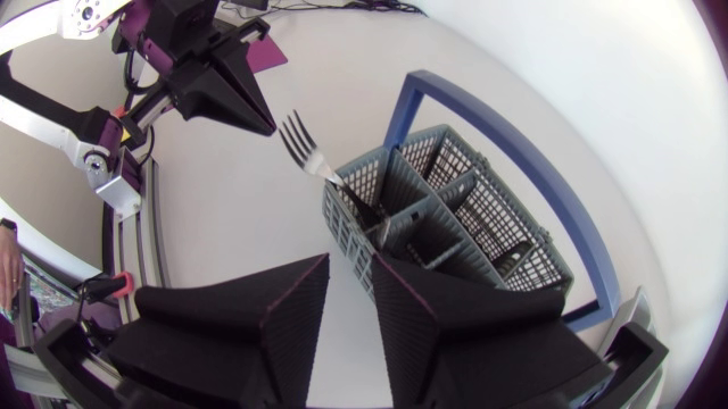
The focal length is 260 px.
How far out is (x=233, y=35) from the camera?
178 millimetres

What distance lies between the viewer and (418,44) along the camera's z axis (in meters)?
0.61

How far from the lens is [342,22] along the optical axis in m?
0.67

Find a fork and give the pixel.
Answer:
(298, 139)

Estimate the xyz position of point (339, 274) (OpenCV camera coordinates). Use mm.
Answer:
(-17, 97, 292)

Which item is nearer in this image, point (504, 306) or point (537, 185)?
point (504, 306)

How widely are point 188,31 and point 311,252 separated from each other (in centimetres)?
26.7

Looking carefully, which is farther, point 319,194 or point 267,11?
point 267,11

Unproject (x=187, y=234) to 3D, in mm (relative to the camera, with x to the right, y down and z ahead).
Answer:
(-234, 61, 306)

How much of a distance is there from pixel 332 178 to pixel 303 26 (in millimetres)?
662

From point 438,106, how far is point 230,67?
39.5cm

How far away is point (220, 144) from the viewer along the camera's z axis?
1.289 feet

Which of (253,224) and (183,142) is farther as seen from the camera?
(183,142)

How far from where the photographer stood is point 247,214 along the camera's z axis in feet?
1.07

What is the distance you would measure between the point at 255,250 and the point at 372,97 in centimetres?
33.8

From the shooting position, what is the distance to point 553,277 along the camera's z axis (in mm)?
192

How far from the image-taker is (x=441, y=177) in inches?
11.17

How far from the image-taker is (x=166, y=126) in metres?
0.42
